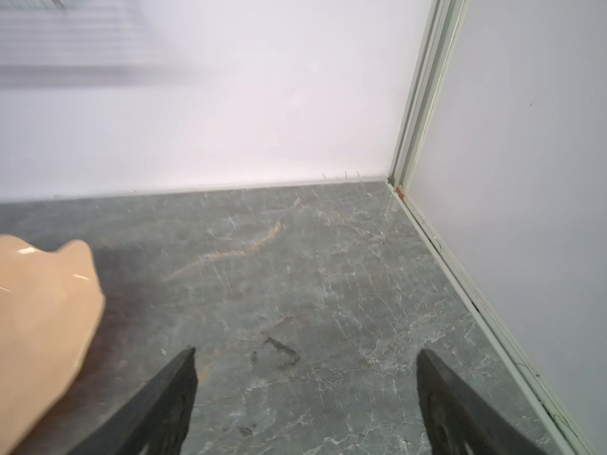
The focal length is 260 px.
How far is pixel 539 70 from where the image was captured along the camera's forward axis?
0.270 meters

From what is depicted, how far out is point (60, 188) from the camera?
18.09 inches

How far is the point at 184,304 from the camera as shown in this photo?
1.003ft

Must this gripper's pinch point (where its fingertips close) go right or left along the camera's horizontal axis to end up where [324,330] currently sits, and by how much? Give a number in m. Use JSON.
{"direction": "right", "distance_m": 0.024}

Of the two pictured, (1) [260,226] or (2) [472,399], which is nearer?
(2) [472,399]

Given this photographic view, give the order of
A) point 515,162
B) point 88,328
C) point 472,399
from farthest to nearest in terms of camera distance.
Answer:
point 515,162 → point 88,328 → point 472,399

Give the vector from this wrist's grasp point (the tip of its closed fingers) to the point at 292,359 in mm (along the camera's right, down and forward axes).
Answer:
(-11, 78, 169)

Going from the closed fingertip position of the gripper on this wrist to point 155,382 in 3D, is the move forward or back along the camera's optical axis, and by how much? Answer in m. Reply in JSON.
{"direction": "back", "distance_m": 0.021}

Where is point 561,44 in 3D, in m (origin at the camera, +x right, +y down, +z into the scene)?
(0.260, -0.173, 0.248)

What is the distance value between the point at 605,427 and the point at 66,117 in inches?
29.78

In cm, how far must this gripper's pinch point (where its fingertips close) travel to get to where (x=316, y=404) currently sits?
17.6

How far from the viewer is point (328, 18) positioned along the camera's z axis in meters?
0.381

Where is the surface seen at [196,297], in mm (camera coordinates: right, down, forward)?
(-130, 79, 314)

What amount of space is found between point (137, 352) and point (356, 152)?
454 millimetres

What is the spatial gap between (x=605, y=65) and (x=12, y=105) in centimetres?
73.0

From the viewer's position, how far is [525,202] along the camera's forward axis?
0.296 meters

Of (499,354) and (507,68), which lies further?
(507,68)

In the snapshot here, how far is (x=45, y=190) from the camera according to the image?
0.458 metres

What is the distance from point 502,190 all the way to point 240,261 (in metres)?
0.354

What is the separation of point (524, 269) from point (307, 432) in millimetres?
295

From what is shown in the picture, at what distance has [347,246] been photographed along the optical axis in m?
0.378

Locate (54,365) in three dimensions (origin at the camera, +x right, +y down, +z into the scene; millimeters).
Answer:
(-229, 118, 240)

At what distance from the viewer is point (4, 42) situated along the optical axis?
1.127ft

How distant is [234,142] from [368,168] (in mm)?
277

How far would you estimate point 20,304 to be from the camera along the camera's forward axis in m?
0.282

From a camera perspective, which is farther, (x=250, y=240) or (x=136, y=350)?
(x=250, y=240)

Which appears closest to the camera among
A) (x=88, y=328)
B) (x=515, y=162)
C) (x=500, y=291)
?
(x=88, y=328)
